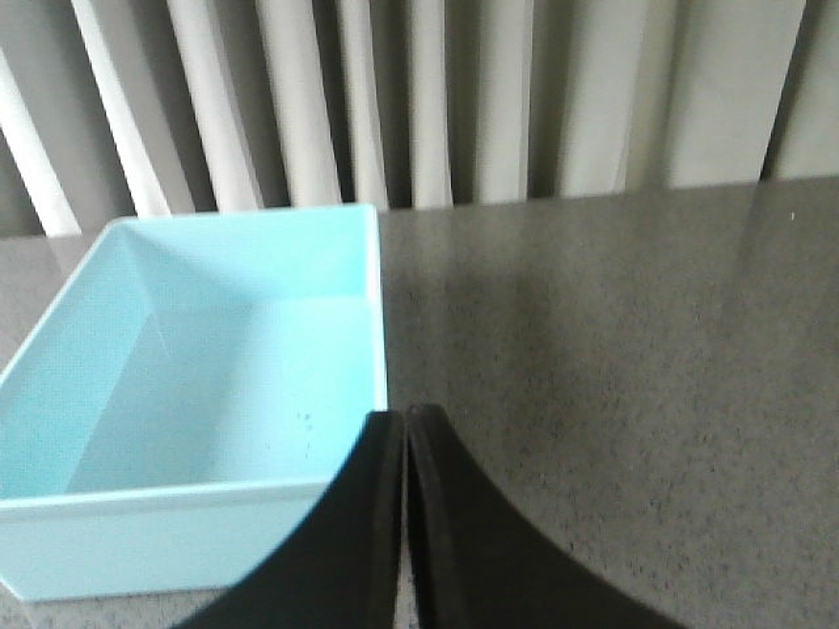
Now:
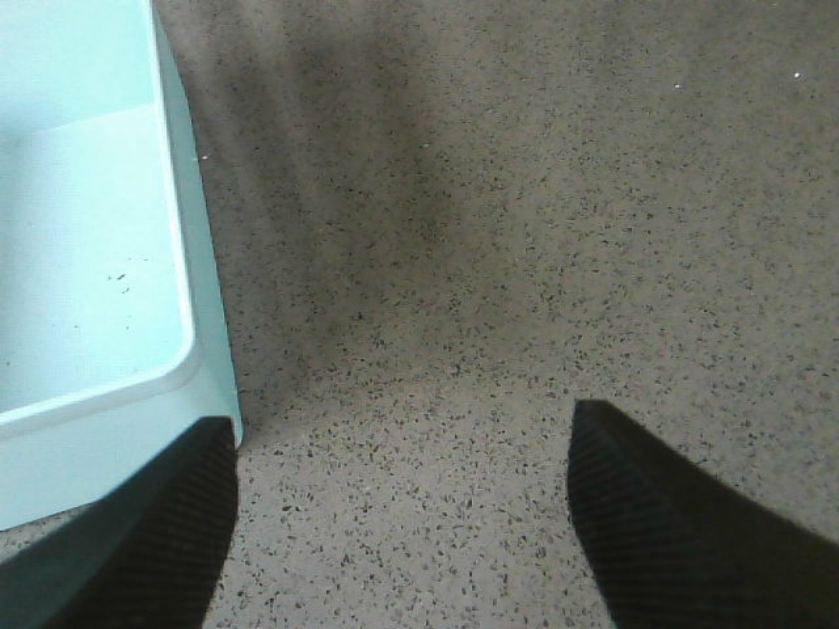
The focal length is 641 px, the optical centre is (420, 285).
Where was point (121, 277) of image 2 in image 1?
[307, 416]
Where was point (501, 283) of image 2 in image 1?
[615, 484]
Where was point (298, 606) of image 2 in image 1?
out of view
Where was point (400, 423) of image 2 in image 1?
hidden
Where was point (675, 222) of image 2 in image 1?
[777, 465]
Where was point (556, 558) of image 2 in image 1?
out of view
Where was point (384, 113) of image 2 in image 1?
[528, 333]
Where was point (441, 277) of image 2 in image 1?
[563, 468]
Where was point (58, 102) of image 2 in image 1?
[285, 284]
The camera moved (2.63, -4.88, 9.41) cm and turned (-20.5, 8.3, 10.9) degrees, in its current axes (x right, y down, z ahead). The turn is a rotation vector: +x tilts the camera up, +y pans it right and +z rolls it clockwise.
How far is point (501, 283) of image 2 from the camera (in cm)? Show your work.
Match in image 1: (615, 484)
Lens distortion: small
Corrected for the turn = (615, 484) rotated by (20.5, -8.3, -10.9) degrees = (522, 218)
Parallax in y = 218 - 283 = -65 px
Pixels from centre = 218 - 285 = -67 px
Depth = (focal length × move down - pixels from centre × move ahead) / parallax = (641 × (-4.88) - (-67) × 9.41) / (-65) = (-3128.08 - (-630.47)) / (-65) = -2497.61 / (-65) = 38.4 cm
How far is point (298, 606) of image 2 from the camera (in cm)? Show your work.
Match in image 1: out of view, so can't triangulate
Estimated depth ≈ 28.1 cm
